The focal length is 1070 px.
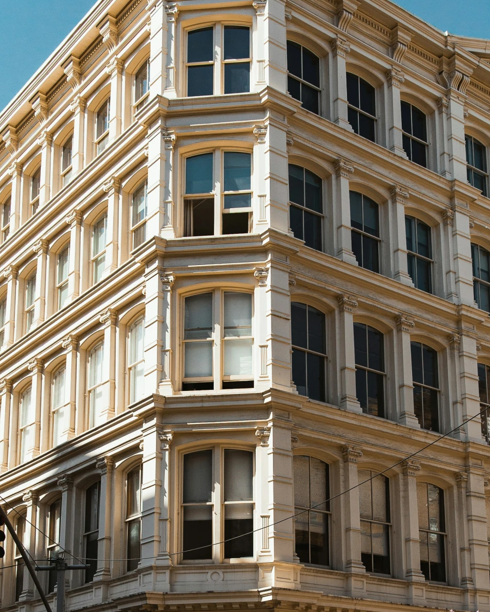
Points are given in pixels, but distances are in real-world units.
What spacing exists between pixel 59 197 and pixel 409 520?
49.7ft

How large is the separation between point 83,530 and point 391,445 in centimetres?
911

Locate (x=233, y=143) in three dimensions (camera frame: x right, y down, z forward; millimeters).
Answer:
(-316, -4308, 28857)

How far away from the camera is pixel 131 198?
31254 millimetres

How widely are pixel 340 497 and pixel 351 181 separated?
9.38m

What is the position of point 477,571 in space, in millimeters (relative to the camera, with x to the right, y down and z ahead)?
(6639, 7573, 30048)

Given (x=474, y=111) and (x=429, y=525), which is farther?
(x=474, y=111)

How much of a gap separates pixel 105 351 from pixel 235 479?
649 centimetres

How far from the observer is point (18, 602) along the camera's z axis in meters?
31.9

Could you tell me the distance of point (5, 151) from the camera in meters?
39.9

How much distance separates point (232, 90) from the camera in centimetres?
2970

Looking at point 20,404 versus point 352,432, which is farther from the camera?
point 20,404

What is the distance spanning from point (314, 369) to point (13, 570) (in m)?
12.3

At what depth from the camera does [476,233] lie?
34.9 m

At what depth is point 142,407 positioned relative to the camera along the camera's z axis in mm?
26576

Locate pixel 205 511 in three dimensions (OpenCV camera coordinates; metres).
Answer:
(-0.97, 5.03, 25.83)

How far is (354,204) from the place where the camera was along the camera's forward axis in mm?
31580

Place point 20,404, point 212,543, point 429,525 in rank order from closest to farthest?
point 212,543 → point 429,525 → point 20,404

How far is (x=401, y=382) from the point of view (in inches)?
1192

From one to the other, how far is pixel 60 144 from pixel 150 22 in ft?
23.1

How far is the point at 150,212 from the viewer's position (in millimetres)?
29006

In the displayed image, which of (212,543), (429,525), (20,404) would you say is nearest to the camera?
(212,543)

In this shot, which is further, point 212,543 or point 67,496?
point 67,496
